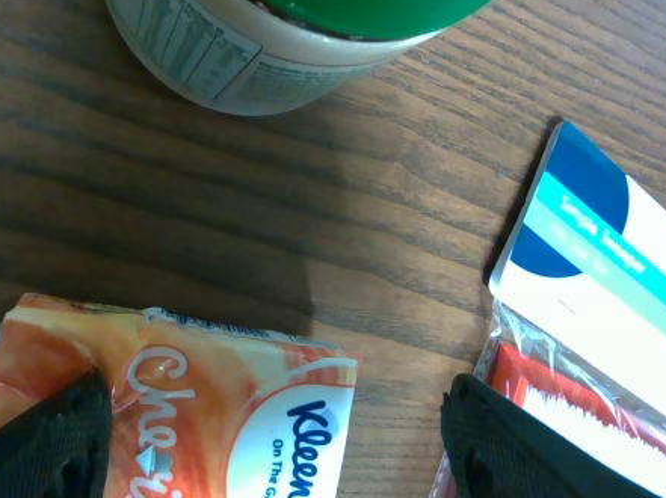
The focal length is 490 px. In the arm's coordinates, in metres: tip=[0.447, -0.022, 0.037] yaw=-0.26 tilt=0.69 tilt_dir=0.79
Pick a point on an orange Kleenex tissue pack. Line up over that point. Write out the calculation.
Orange Kleenex tissue pack: at (181, 406)
Where the gripper would land: (262, 395)
Error right in the image ≈ -0.015 m
Error up in the image ≈ -0.002 m
Image right, in the arm's axes = (cos(yaw), sin(yaw)) = (cos(-0.26), sin(-0.26)) = (0.966, -0.257)
Image up, in the arm's axes = (-sin(yaw), cos(yaw)) = (0.257, 0.966)
Move = error right * image right + error up * image up = -0.015 * (0.966, -0.257) + (-0.002) * (0.257, 0.966) = (-0.015, 0.002) m
Target = tip + move = (0.447, -0.022) + (-0.015, 0.002) = (0.432, -0.020) m
Distance to move = sqrt((-0.015)^2 + 0.002^2) = 0.015 m
Lined up already (within 0.02 m)? 0.015 < 0.02, so yes
